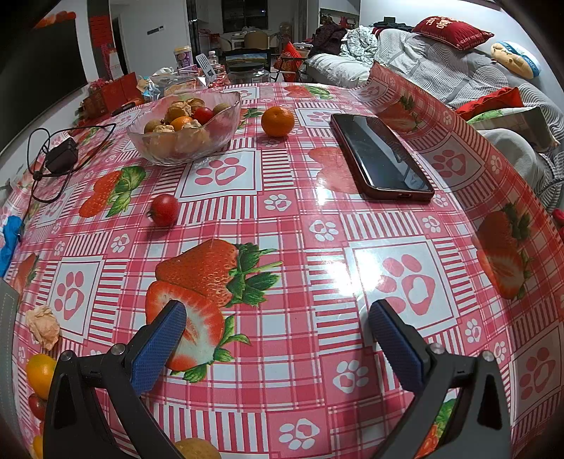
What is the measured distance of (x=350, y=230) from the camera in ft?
0.472

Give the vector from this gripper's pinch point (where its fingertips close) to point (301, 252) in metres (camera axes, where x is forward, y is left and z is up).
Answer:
(0.003, -0.015, 0.028)

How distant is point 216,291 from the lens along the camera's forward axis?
0.118m

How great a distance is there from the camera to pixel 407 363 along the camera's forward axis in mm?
63

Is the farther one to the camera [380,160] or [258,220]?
[380,160]

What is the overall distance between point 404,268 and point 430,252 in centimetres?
3.1

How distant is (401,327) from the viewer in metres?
0.076

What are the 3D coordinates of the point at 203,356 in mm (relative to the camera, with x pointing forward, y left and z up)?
(97, 38, -60)

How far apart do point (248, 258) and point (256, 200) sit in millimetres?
51

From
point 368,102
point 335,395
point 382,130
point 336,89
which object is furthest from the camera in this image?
point 336,89

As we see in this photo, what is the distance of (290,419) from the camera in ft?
0.256

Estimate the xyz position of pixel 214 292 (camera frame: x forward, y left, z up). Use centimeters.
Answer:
(11.8, 3.5, -3.0)

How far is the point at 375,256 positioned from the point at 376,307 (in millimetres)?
43

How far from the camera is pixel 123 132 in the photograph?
281mm

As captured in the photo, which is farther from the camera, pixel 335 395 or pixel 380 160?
pixel 380 160

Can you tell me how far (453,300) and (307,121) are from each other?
256 millimetres

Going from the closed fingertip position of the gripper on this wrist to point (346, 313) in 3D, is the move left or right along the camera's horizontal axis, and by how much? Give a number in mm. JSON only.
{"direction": "right", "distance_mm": 39}

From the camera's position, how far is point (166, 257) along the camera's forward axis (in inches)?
5.18

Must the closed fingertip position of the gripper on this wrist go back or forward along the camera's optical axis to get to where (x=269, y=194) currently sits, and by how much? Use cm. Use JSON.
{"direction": "forward", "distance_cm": 3.4}

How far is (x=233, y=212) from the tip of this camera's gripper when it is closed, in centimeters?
6.8

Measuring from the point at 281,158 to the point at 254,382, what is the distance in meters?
0.182

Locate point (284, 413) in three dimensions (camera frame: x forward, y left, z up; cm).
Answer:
(8.0, -0.4, -8.3)

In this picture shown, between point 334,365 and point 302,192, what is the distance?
0.123m

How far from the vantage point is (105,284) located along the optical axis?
0.118 metres

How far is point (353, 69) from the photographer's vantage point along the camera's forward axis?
3.497ft

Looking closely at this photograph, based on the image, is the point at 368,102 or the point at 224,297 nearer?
the point at 224,297

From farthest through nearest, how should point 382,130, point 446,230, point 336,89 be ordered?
1. point 336,89
2. point 382,130
3. point 446,230
